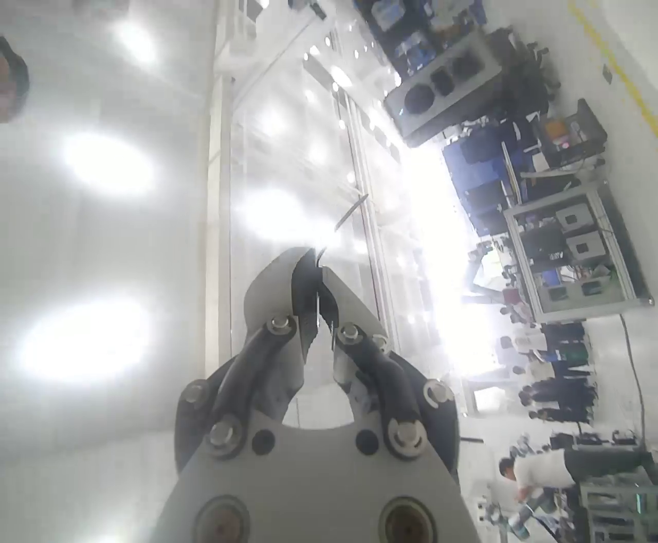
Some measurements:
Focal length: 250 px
Q: Straight-line distance, the spot at pixel column 385, row 265 to the spot at pixel column 228, row 79, in metres?
A: The straight-line distance between the spot at pixel column 385, row 265 and the spot at pixel column 228, row 79 is 6.67 m.
Q: How far is the spot at pixel column 548, row 508 from where the picture was taken, in metres?
A: The distance from the camera to the spot at pixel column 548, row 508 is 2.25 m.
Q: Please report the distance between the lens and the spot at pixel column 541, row 310. In metres, please.
A: Seen from the camera, the spot at pixel column 541, row 310 lies at a depth of 2.29 m.
Q: need distance the spot at pixel column 304, row 118 to the spot at pixel column 548, row 508
In metres, please.
A: The spot at pixel column 304, row 118 and the spot at pixel column 548, row 508 sit about 9.13 m from each other.
Q: What is the true 3D distance from the spot at pixel column 538, row 506 to the spot at pixel column 541, row 310, in metres?
A: Measured in 3D, the distance from the spot at pixel column 538, row 506 to the spot at pixel column 541, row 310 is 2.14 m.
Q: depth of the spot at pixel column 385, row 265
In metres, please.
A: The spot at pixel column 385, row 265 is at a depth of 8.12 m.
Q: Compare the depth of the spot at pixel column 110, row 504 and the spot at pixel column 538, row 506. Which is farther?
A: Ranking the spot at pixel column 110, row 504 and the spot at pixel column 538, row 506 by depth, the farther comes out as the spot at pixel column 110, row 504.
